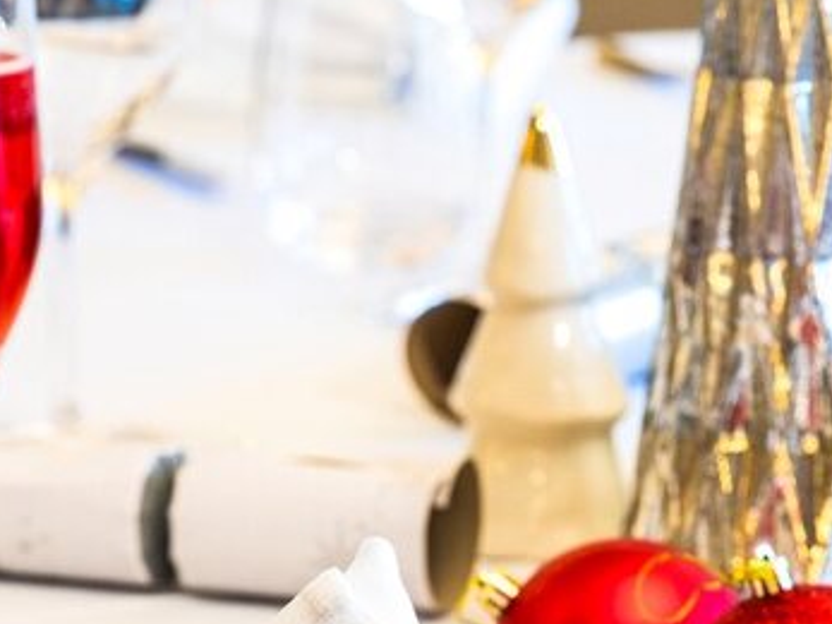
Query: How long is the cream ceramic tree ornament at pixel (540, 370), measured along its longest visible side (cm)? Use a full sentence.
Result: The physical length of the cream ceramic tree ornament at pixel (540, 370) comes to roughly 15 cm.
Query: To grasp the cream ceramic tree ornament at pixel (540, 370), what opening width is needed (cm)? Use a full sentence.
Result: Measured across, the cream ceramic tree ornament at pixel (540, 370) comes to 5 cm.
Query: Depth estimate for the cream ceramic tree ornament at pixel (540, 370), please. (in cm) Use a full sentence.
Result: From the viewpoint of this photo, the cream ceramic tree ornament at pixel (540, 370) is 151 cm away.
